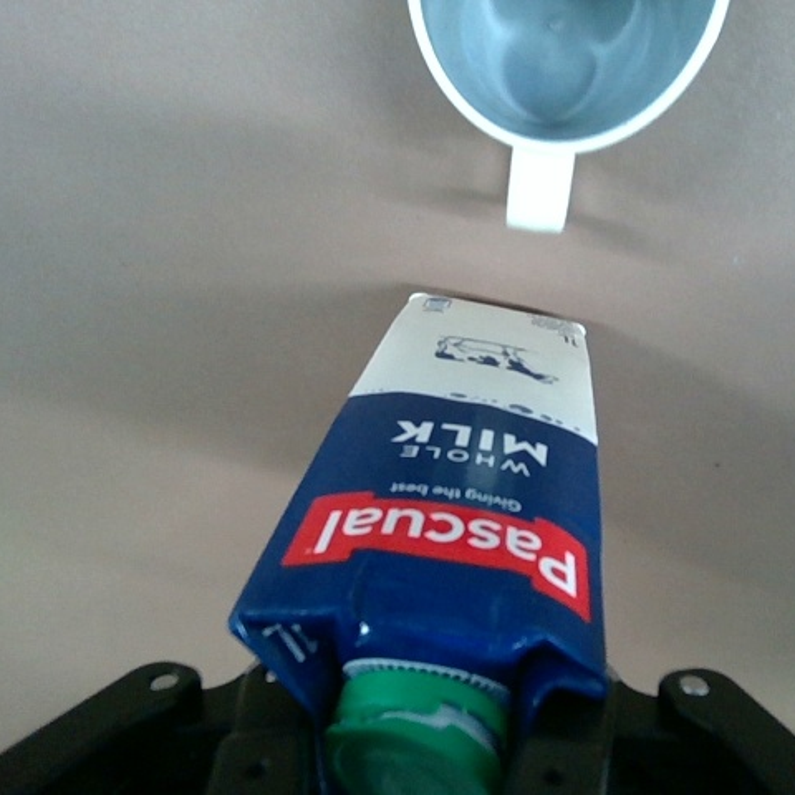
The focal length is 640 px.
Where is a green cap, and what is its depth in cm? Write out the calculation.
Pixel: (419, 732)
Endpoints: (327, 732), (505, 732)
Apparent span = 505 − 327 = 178 px
True span ≈ 2.9 cm
Depth = focal length × true span / apparent span = 640 × 2.9 / 178 = 10.4 cm
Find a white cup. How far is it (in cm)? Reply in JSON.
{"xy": [560, 78], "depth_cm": 24.6}
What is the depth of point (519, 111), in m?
0.25
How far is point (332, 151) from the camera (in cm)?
26.6
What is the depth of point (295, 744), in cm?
9.0
